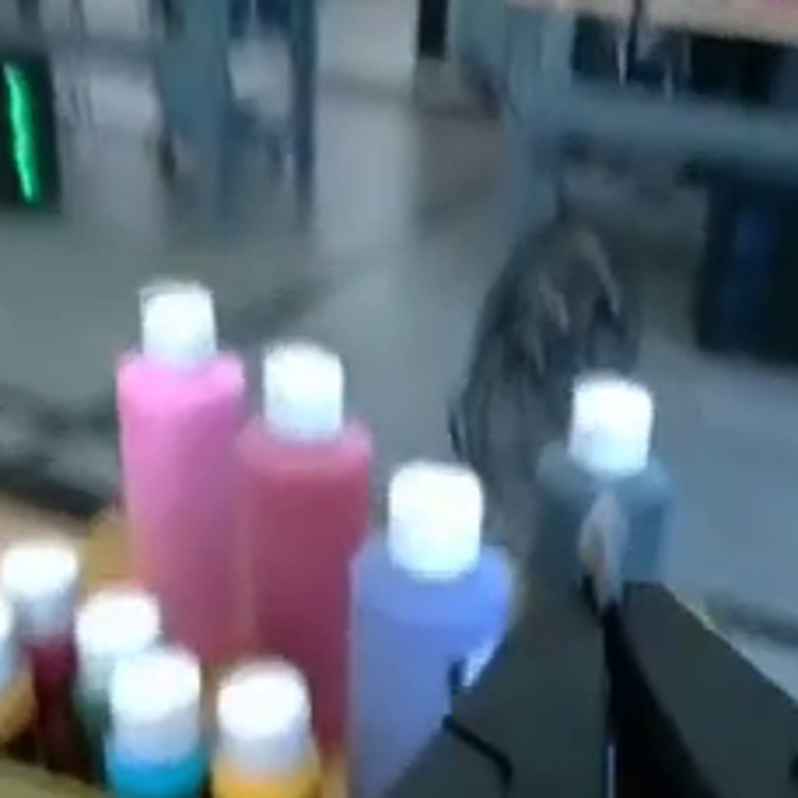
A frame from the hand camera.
<question>To grasp the white cap located at (432, 502), what opening width is needed in cm? Format: JSON</question>
<answer>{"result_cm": 2.7}</answer>
<question>What's the camera's distance to the white cap located at (432, 502) in cm? Format: JSON</question>
<answer>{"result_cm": 32.7}</answer>
